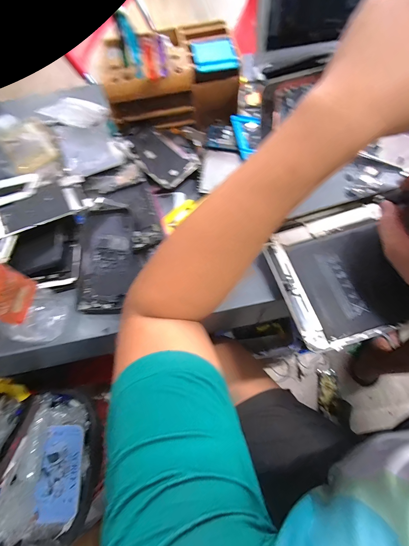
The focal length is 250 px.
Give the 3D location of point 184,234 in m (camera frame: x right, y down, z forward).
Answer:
(-0.017, -0.032, 0.215)

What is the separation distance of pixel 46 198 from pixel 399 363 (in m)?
0.93

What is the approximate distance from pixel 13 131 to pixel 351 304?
0.63m

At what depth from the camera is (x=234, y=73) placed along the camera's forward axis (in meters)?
0.38

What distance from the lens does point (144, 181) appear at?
15.58 inches

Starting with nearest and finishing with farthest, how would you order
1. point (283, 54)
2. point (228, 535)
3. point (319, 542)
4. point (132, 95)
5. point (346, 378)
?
1. point (228, 535)
2. point (319, 542)
3. point (132, 95)
4. point (283, 54)
5. point (346, 378)

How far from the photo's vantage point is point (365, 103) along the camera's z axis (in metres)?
0.18

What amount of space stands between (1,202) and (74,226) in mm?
99

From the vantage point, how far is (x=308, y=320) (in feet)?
0.97

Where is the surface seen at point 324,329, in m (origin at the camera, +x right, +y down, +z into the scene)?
(0.138, 0.065, 0.293)

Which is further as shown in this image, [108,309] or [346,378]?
[346,378]

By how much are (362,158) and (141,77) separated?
1.178 feet

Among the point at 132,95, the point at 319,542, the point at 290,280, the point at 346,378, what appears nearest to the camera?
the point at 319,542

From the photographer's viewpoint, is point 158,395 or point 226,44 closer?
point 158,395

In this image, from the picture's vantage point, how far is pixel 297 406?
502mm

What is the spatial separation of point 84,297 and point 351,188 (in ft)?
1.36

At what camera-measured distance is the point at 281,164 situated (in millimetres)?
191

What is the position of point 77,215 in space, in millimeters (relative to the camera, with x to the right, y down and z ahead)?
(-177, -80, 356)

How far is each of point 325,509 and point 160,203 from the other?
0.40 meters

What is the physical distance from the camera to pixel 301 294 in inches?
12.22

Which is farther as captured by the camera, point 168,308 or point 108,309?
point 108,309

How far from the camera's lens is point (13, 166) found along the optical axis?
1.377 ft

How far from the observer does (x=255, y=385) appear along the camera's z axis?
48.4 cm
